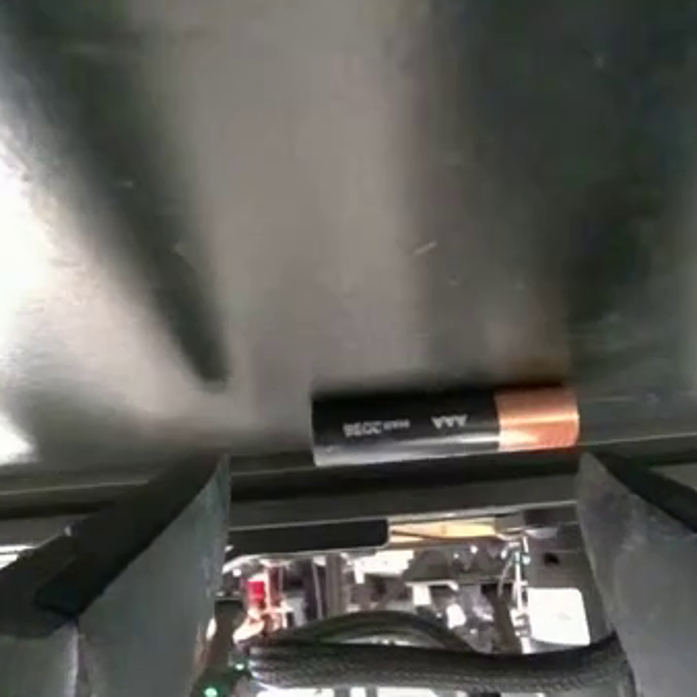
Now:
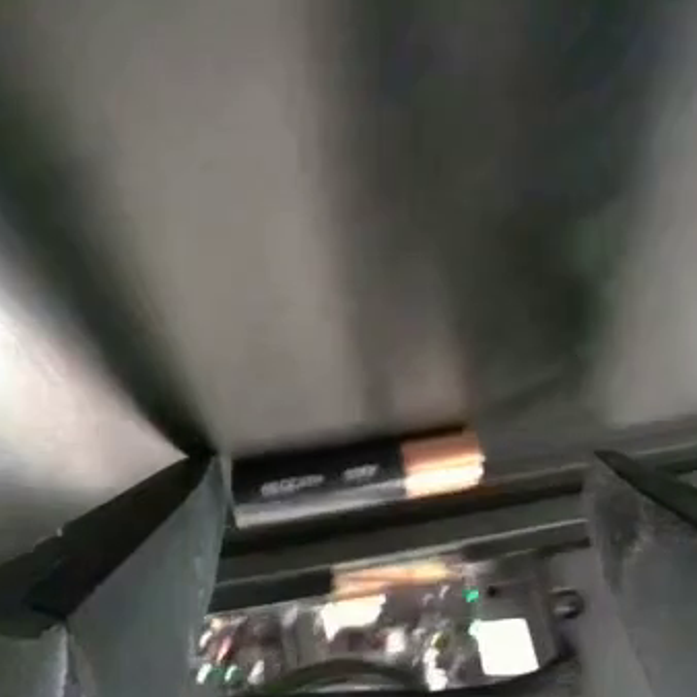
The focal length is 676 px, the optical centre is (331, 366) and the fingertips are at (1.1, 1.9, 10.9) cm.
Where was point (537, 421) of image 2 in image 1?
[635, 385]
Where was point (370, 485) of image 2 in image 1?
[458, 435]
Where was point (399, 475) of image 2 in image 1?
[491, 427]
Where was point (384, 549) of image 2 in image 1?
[447, 505]
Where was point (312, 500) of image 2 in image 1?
[395, 445]
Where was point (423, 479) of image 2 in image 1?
[517, 433]
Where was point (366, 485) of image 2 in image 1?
[453, 435]
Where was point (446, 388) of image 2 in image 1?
[537, 344]
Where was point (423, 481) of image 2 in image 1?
[517, 435]
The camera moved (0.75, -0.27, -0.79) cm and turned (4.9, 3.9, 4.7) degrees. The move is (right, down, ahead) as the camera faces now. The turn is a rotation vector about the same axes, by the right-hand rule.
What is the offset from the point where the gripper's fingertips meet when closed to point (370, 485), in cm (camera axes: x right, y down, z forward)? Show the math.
In image 1: (458, 435)
Lens distortion: small
Without the rotation = (458, 435) rotated by (-4.9, -3.9, -4.7) degrees = (420, 484)
Shift in x = 420 − 370 = 50 px
Pixels from centre = 420 − 331 = 89 px
Depth = (focal length × move right − pixels from centre × move ahead) ÷ shift = (676 × 0.75 − 89 × (-0.79)) ÷ 50 = (507 − (-70.31)) ÷ 50 = 577.31 ÷ 50 = 11.5 cm
Right of the camera = (x − centre x) × depth ÷ focal length = (370 − 331) × 11.5 ÷ 676 = 0.7 cm
Down from the camera = (y − centre y) × depth ÷ focal length = (485 − 366) × 11.5 ÷ 676 = 2.0 cm
Offset = (right, down, depth) − fingertips = (0.7, 2.0, 11.5) − (1.1, 1.9, 10.9) = (-0.4, 0.1, 0.6) cm
Between the fingers? yes
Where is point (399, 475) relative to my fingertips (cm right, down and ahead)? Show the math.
In image 1: (491, 427)
Lens distortion: small
Without the rotation = (491, 427) rotated by (-4.9, -3.9, -4.7) degrees = (451, 473)
Shift in x = 451 − 399 = 52 px
Pixels from centre = 451 − 331 = 120 px
Depth = (focal length × move right − pixels from centre × move ahead) ÷ shift = (676 × 0.75 − 120 × (-0.79)) ÷ 52 = (507 − (-94.8)) ÷ 52 = 601.8 ÷ 52 = 11.6 cm
Right of the camera = (x − centre x) × depth ÷ focal length = (399 − 331) × 11.6 ÷ 676 = 1.2 cm
Down from the camera = (y − centre y) × depth ÷ focal length = (475 − 366) × 11.6 ÷ 676 = 1.9 cm
Offset = (right, down, depth) − fingertips = (1.2, 1.9, 11.6) − (1.1, 1.9, 10.9) = (0.1, 0.0, 0.7) cm
Between the fingers? maybe
